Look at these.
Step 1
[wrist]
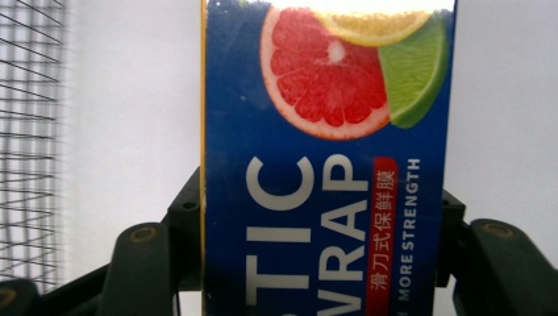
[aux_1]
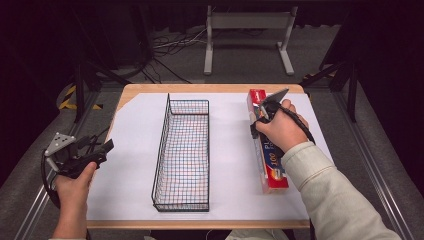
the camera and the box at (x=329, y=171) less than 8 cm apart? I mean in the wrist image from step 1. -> Yes
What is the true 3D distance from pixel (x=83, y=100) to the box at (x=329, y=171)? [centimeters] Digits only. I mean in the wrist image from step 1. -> 21.2
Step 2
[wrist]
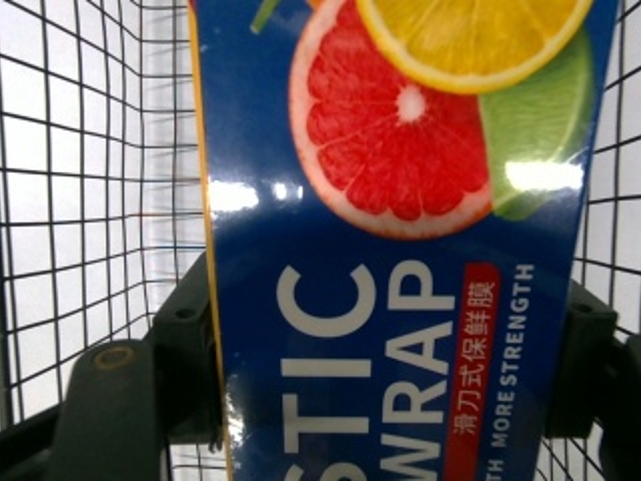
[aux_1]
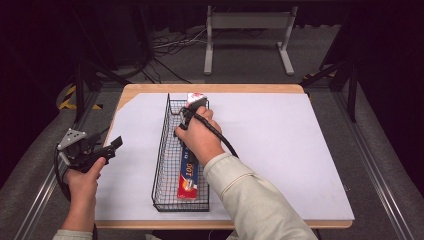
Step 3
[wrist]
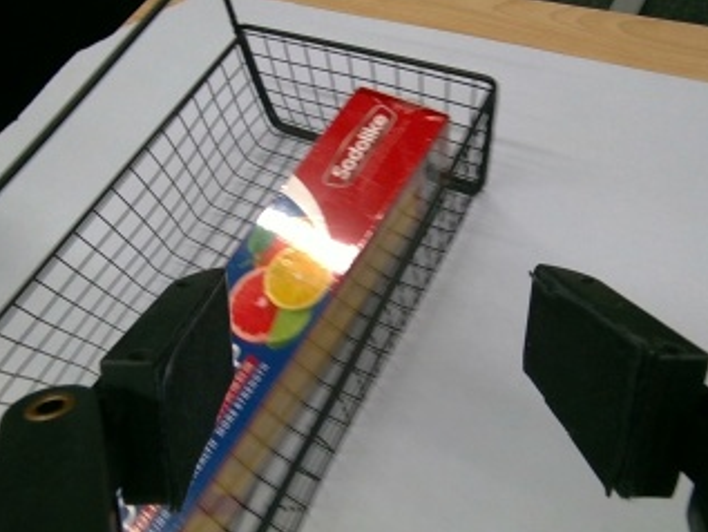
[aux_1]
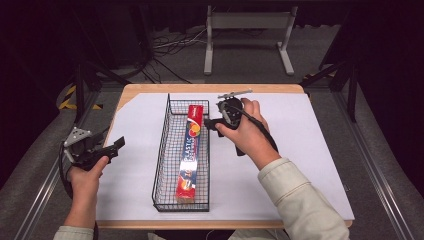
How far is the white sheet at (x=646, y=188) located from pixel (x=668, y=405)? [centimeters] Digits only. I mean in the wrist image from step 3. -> 23.6
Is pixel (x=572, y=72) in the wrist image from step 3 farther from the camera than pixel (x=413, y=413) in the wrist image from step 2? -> Yes
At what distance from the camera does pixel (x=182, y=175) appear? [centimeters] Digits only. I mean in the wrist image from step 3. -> 32.0
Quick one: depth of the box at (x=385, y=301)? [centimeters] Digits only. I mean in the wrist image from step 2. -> 5.7
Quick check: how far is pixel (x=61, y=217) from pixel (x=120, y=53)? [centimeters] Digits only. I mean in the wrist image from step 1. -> 12.5
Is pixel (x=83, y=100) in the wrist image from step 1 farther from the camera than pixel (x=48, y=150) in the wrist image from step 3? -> No
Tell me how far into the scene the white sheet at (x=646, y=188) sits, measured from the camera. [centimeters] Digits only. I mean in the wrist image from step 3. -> 26.3
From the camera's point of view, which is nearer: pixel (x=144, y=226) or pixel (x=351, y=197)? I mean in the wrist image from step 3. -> pixel (x=351, y=197)
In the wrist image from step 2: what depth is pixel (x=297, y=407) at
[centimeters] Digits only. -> 6.1
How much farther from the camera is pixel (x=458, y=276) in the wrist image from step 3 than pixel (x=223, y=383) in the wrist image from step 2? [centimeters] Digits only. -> 19.4
